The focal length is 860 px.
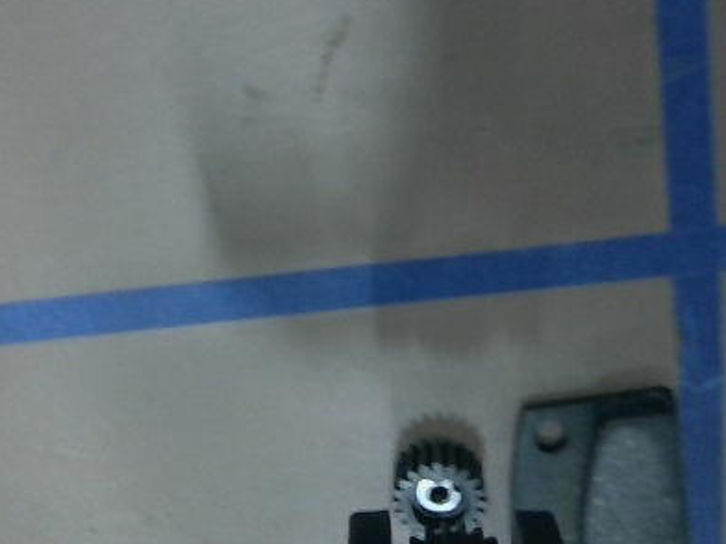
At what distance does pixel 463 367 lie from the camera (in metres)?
0.194

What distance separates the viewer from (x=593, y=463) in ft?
0.627

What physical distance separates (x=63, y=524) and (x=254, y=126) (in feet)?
0.366

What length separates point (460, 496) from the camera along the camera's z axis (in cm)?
19.6

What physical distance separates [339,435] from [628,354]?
6.9cm

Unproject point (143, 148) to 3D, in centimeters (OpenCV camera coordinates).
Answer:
(-4.6, -2.6, 18.1)

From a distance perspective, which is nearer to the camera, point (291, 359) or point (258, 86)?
point (258, 86)

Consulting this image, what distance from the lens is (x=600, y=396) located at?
193 mm

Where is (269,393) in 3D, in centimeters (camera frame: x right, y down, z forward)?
(-2.2, 2.8, 19.9)

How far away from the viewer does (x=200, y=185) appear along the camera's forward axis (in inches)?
7.21

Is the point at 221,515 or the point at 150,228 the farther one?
the point at 221,515

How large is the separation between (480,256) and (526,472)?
53mm

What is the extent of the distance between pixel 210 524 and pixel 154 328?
0.053 meters

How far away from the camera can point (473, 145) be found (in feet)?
0.581

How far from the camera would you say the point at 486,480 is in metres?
0.203

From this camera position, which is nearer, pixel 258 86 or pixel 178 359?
pixel 258 86

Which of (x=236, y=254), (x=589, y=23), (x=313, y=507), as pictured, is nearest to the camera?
(x=589, y=23)

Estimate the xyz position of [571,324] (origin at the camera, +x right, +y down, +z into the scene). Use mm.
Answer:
(46, 12, 189)

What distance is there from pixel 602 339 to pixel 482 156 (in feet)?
0.164

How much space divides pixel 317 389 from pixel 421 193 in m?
0.052

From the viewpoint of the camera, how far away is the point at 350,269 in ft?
0.616

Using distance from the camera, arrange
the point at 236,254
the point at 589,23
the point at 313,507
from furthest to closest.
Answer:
the point at 313,507 > the point at 236,254 > the point at 589,23

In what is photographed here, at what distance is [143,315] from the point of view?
194 mm
